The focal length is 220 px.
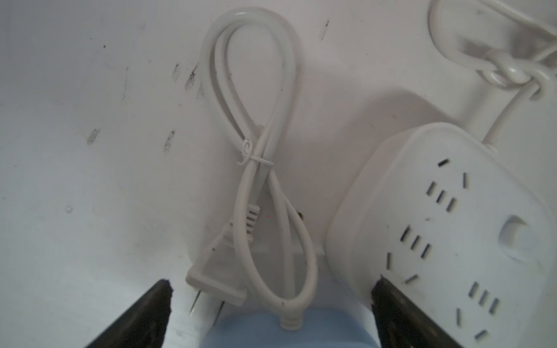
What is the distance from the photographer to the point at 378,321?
95 mm

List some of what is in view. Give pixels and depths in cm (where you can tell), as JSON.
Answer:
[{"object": "tabletop", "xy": [62, 144], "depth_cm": 11.0}, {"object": "white cord", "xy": [290, 73]}, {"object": "white square socket", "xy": [447, 227], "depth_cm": 10.8}, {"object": "thin tie", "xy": [256, 159]}, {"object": "pale blue cube socket", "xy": [264, 338], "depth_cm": 10.3}]

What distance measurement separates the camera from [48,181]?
10.9 cm

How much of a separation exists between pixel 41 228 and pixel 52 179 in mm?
24

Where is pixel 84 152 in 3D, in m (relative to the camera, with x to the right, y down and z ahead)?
(-0.104, -0.011, 0.112)

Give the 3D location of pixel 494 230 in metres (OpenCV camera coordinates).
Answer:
(0.105, 0.026, 0.112)

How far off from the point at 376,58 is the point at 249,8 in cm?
8.5

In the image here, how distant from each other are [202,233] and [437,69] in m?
0.18

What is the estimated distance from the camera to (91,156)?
112 mm

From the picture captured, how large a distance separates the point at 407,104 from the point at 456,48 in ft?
0.17

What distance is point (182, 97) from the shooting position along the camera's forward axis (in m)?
0.12

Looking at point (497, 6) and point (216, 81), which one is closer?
point (216, 81)

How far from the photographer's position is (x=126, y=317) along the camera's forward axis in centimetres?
7.2

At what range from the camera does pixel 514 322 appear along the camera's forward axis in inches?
4.36

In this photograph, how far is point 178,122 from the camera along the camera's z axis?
0.12 metres

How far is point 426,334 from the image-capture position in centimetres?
6.7

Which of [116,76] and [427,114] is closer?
[116,76]

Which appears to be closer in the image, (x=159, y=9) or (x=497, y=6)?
(x=159, y=9)
